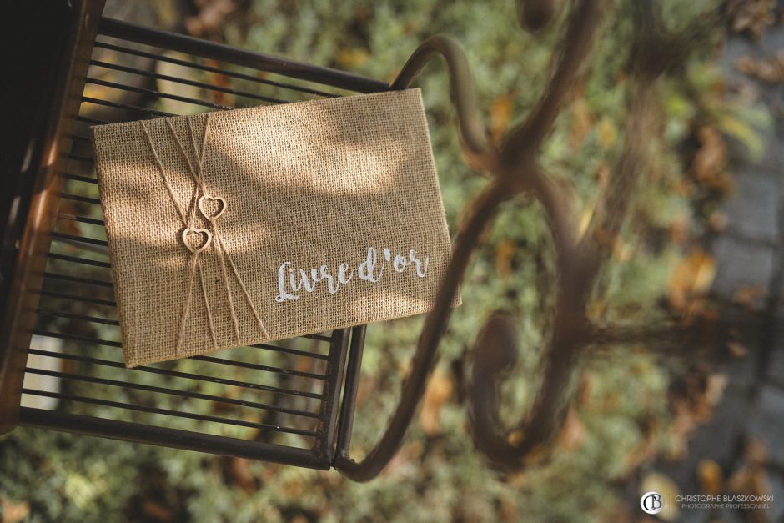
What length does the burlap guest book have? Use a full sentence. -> The longest side of the burlap guest book is approximately 9.1 inches.
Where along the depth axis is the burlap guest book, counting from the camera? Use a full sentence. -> Looking through the camera, the burlap guest book is about 23.6 inches away.
